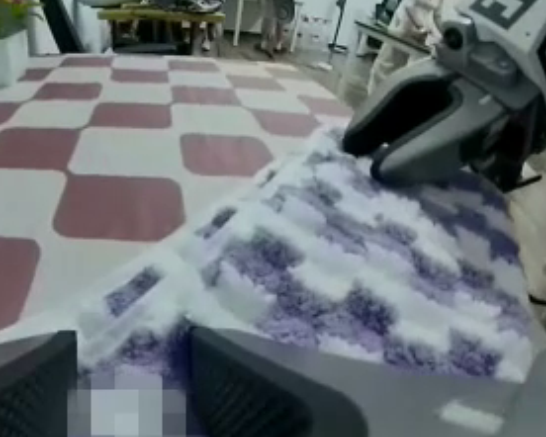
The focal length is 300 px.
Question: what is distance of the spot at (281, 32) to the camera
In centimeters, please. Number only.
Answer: 374.6

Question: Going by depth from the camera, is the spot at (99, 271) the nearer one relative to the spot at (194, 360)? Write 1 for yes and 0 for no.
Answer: 0

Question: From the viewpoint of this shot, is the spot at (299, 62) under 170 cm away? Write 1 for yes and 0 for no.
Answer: 0

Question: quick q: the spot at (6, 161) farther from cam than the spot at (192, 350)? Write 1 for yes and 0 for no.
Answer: 1

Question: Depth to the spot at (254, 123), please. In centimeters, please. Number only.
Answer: 32.4

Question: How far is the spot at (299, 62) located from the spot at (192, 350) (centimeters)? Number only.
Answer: 432.4

